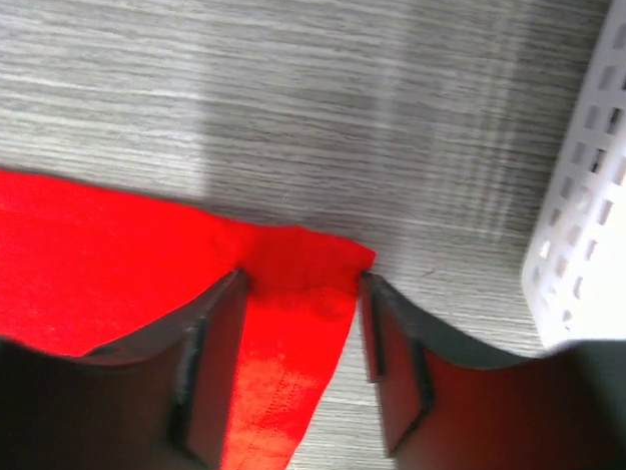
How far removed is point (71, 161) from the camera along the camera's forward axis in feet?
0.437

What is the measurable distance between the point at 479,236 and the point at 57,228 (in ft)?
0.516

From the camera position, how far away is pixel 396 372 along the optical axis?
3.67 inches

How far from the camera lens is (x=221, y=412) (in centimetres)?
10.6

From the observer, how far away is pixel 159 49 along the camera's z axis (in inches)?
4.77

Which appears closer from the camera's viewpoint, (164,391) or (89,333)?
(164,391)

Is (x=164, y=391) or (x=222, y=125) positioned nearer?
(x=164, y=391)

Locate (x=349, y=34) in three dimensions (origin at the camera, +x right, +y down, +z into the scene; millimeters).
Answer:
(11, -63, 122)

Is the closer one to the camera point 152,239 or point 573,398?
point 573,398

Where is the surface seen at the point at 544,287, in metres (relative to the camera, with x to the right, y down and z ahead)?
(0.079, 0.018, 0.133)

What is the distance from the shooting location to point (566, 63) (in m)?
0.128

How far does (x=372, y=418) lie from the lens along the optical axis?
184mm

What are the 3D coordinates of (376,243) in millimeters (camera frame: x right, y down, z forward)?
(24, 3, 149)

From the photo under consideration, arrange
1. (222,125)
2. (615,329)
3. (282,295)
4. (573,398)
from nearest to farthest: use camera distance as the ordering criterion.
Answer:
(573,398), (615,329), (222,125), (282,295)

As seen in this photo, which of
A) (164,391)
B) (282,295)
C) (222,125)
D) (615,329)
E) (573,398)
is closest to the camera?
(573,398)

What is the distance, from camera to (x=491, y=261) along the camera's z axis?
0.507 ft

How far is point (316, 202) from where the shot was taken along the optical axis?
143 mm

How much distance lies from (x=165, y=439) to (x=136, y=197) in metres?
0.093

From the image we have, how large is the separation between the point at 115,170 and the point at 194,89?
4.0cm

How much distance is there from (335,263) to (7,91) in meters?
0.123

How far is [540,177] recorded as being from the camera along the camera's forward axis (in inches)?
5.60

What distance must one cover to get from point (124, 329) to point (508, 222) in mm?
158
